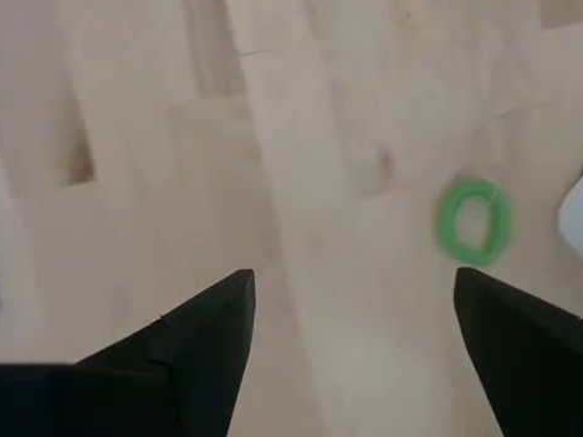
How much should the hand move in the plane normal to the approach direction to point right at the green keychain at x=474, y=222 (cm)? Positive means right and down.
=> 9, 4
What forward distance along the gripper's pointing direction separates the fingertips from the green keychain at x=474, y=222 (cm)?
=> 14
